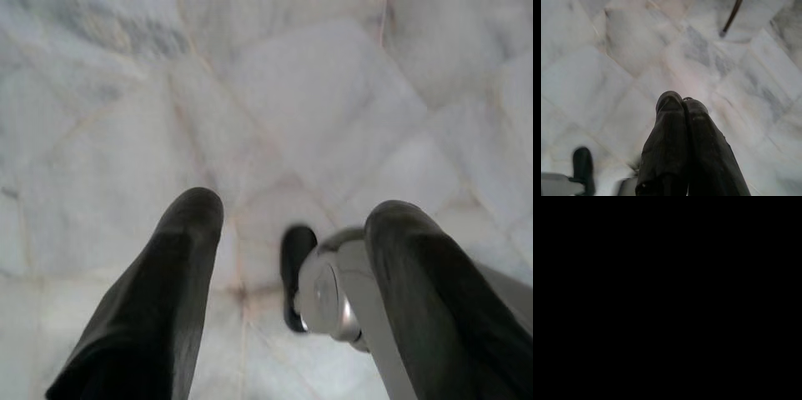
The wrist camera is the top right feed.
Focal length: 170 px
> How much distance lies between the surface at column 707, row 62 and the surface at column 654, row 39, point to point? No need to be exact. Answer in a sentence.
The distance separating the surface at column 707, row 62 and the surface at column 654, row 39 is roughly 10 in.
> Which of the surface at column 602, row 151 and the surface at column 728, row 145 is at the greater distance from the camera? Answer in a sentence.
For the surface at column 602, row 151 versus the surface at column 728, row 145, the deeper object is the surface at column 602, row 151.
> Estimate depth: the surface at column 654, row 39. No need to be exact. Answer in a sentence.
The scene depth at the surface at column 654, row 39 is 28 in.
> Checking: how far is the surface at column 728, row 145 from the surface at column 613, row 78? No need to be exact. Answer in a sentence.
The surface at column 613, row 78 lies at a distance from the surface at column 728, row 145 of about 26 in.
